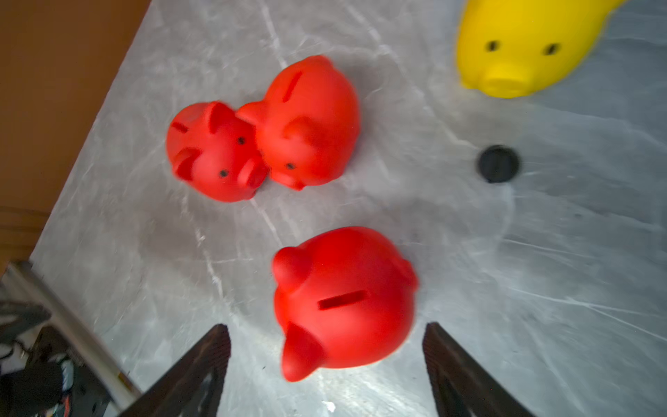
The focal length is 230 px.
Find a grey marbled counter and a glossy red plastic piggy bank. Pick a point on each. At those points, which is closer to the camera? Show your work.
Grey marbled counter: pixel (541, 288), depth ≈ 20.1 cm
Glossy red plastic piggy bank: pixel (342, 281), depth ≈ 15.7 cm
Compare the depths: 15.7 < 20.1
Answer: glossy red plastic piggy bank
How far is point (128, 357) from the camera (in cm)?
33.2
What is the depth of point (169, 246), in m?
0.350
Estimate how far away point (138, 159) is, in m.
0.416
